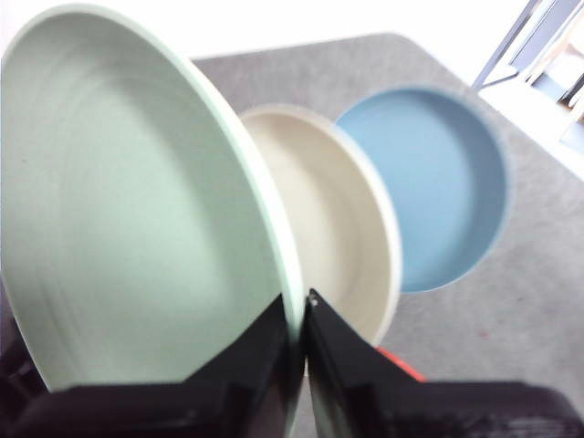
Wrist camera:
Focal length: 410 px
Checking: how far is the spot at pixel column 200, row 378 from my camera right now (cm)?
Around 8.0 centimetres
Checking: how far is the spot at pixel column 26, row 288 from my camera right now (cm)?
Around 21.1 centimetres
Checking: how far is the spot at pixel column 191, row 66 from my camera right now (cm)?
Around 10.7 centimetres
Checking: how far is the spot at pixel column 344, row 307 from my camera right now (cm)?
Around 30.0 centimetres
